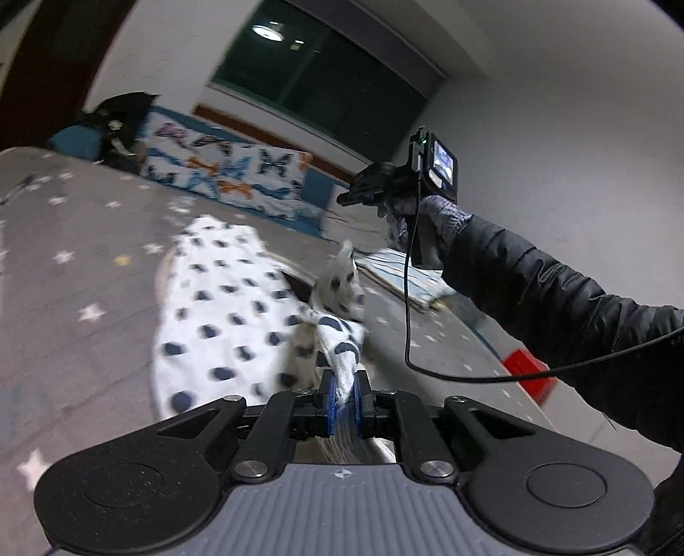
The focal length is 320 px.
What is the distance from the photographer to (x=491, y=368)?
2.150ft

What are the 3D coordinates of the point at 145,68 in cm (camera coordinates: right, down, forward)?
(-120.4, -142.3, 128.4)

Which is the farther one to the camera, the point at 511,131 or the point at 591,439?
the point at 511,131

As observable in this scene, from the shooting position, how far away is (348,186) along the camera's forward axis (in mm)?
2290

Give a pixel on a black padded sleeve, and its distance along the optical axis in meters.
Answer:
[556,295], 0.300 meters

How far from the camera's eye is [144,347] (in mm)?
236

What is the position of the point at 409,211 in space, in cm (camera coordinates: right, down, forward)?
(8.5, -11.5, 39.5)

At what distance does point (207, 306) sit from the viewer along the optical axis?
335 mm

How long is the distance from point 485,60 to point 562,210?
1557 mm

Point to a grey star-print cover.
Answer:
(73, 240)

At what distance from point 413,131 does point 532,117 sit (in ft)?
4.498

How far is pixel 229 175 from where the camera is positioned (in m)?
1.739

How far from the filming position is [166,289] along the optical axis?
31.4cm

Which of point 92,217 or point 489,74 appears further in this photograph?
point 489,74

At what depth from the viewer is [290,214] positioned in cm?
202.2

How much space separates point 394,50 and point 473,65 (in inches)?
29.59

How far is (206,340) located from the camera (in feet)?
0.925

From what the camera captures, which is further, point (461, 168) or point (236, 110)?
point (461, 168)

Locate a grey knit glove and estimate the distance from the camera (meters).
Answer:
(449, 217), 0.363 meters

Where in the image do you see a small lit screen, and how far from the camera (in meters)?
[443, 165], 0.387 meters

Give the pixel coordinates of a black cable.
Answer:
[408,333]

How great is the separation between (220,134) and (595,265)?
2395mm
